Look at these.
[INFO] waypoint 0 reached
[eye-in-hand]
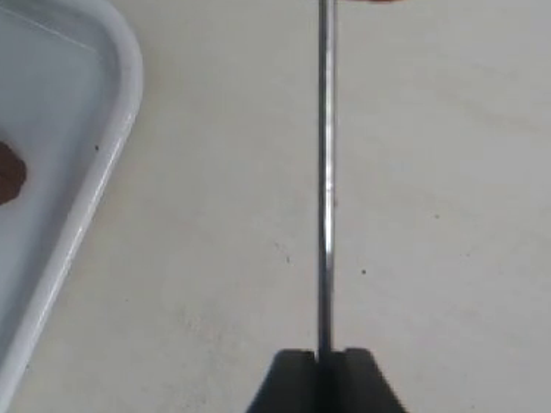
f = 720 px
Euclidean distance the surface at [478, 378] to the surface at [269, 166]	81 millimeters.
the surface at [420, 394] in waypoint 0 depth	190 millimeters.
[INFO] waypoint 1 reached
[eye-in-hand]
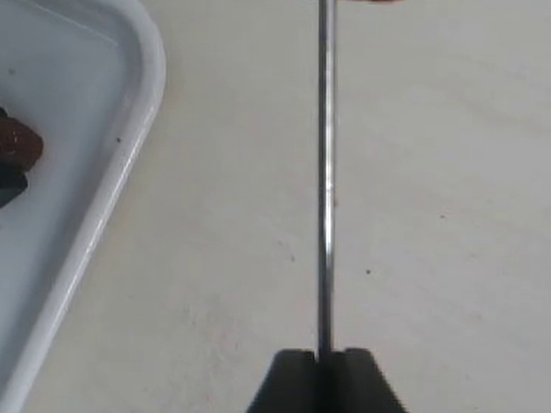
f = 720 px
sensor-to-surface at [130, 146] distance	222 millimeters.
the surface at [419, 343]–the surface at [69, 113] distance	129 millimeters.
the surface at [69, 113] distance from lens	234 millimeters.
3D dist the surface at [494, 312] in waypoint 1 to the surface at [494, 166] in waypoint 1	38 millimeters.
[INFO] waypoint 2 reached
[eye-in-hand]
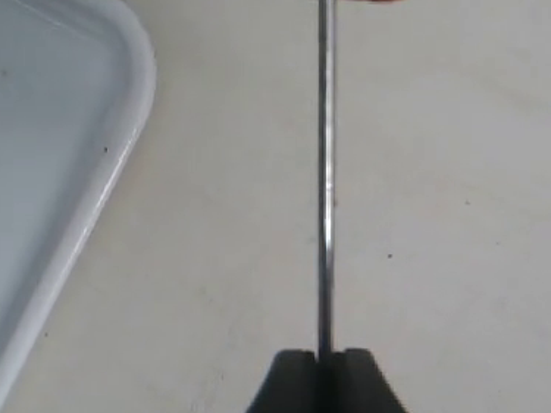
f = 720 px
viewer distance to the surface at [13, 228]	238 millimeters.
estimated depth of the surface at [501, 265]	185 millimeters.
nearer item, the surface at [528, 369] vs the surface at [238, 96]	The surface at [528, 369].
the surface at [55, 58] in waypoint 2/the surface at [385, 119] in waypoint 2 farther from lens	The surface at [55, 58] in waypoint 2.
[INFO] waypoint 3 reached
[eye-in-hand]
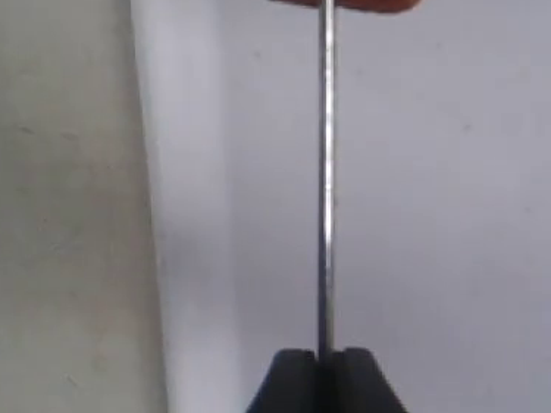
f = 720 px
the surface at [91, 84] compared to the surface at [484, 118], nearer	The surface at [484, 118].
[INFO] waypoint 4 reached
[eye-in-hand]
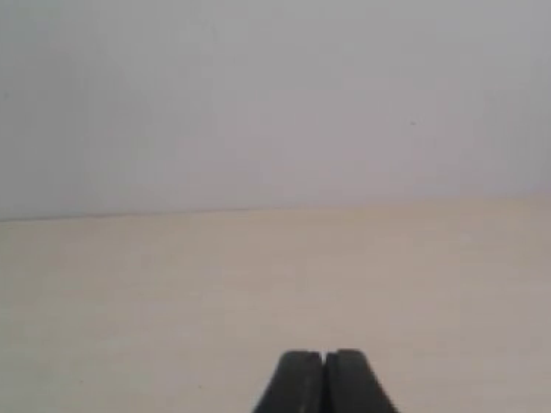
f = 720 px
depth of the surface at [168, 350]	460 millimeters.
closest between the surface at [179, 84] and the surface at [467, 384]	The surface at [467, 384].
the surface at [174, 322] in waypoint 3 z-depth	197 millimeters.
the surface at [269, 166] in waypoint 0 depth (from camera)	209 millimeters.
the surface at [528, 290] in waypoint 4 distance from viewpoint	485 millimeters.
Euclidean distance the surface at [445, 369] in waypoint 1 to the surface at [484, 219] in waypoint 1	41 millimeters.
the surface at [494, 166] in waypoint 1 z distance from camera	187 millimeters.
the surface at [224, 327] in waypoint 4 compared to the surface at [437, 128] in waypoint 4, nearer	The surface at [224, 327] in waypoint 4.
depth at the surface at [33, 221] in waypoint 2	236 millimeters.
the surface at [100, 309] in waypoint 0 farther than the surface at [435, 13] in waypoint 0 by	32 millimeters.
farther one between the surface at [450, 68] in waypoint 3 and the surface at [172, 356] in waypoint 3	The surface at [172, 356] in waypoint 3.
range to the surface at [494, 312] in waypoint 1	185 millimeters.
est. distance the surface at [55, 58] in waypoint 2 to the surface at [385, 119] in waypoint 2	110 millimeters.
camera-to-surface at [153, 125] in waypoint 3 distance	182 millimeters.
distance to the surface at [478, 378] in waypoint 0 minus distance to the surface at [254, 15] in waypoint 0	-29 millimeters.
